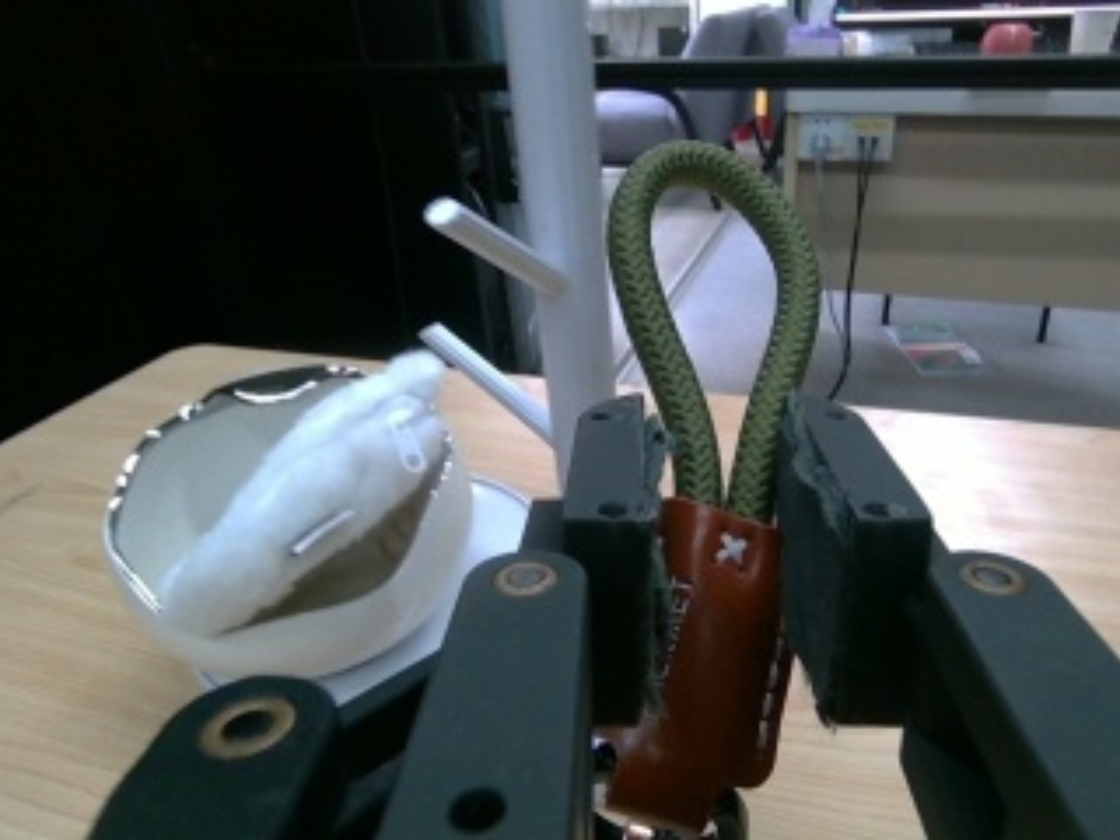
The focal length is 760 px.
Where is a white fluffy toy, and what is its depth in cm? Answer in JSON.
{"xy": [362, 453], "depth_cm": 26.1}
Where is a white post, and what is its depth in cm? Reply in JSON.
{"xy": [547, 43], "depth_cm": 16.7}
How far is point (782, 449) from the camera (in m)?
0.098
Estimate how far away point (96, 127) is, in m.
1.126
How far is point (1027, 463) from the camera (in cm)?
44.8
